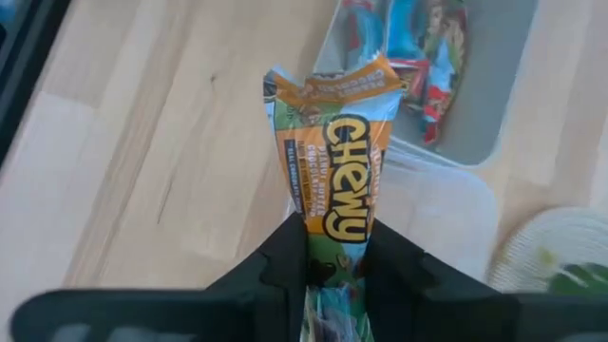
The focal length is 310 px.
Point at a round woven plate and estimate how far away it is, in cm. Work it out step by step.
Location: (562, 238)
Endpoints: (534, 218), (557, 271)
Span in the image = √((557 - 534)² + (271 - 218)²) = 58 px
Physical span ≈ 5.3 cm
Distance = focal length × physical span / span in the image = 310 × 5.3 / 58 = 28.3 cm
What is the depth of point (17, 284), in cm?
22.9
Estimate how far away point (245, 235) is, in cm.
25.8
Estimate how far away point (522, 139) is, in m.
0.305
